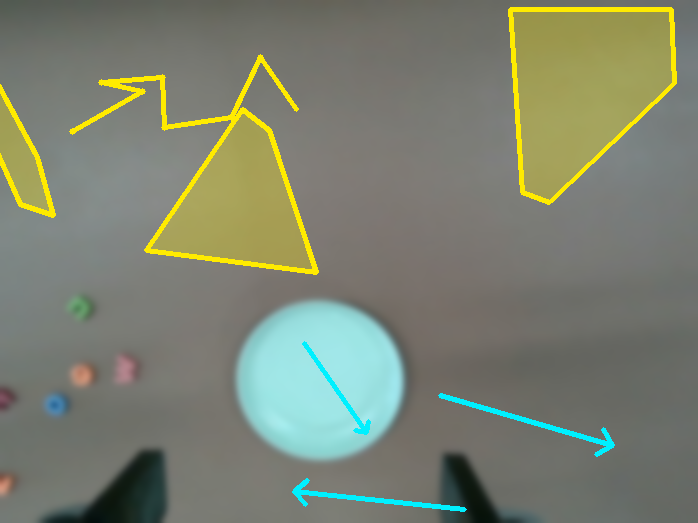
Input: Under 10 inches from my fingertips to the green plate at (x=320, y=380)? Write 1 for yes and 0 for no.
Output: 0
